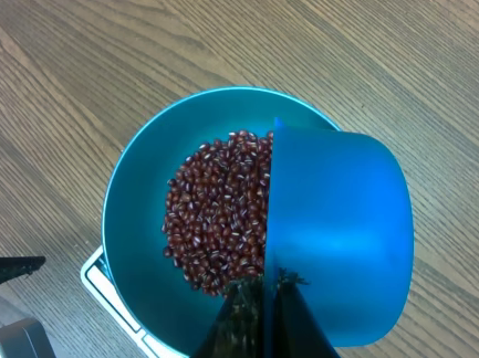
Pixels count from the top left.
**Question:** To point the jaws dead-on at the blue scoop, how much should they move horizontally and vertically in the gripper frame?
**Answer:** 1.7 centimeters right, 1.9 centimeters up

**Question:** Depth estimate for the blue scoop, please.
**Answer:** 9.5 centimeters

